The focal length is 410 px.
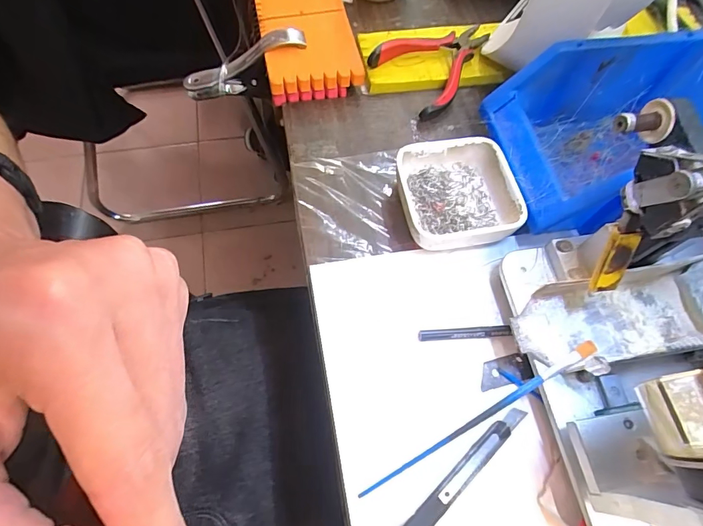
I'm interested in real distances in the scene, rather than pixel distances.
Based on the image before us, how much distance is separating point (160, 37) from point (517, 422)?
0.791 m

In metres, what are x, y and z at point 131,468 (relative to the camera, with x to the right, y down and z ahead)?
(-0.050, 0.046, 0.093)

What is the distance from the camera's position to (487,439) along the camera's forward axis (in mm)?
249

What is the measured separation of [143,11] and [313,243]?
63.4cm

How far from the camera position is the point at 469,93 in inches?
14.90

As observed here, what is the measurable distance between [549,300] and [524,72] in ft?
0.545

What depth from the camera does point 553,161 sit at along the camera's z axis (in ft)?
1.113

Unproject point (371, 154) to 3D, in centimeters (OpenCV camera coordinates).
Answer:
(1.7, -8.9, 34.1)

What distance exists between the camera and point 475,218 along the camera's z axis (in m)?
0.307

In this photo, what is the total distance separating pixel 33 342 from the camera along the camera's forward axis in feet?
0.274

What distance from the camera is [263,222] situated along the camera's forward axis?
3.712 feet

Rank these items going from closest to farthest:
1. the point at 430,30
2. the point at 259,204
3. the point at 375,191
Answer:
the point at 375,191 < the point at 430,30 < the point at 259,204

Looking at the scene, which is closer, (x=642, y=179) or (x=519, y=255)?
(x=642, y=179)

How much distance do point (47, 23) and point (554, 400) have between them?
0.748m

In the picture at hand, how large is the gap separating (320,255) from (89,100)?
556 mm

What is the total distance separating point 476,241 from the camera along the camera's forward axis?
290 millimetres

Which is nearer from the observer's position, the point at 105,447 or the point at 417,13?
the point at 105,447

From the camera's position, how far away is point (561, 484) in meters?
0.244

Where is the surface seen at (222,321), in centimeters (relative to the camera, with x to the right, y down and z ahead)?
(-12.4, 5.6, 39.9)

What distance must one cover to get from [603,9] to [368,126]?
181 mm

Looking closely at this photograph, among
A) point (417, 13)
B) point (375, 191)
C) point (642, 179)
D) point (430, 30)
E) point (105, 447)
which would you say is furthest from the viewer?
point (417, 13)

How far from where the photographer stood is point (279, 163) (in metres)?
1.027

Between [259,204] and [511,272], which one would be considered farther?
[259,204]
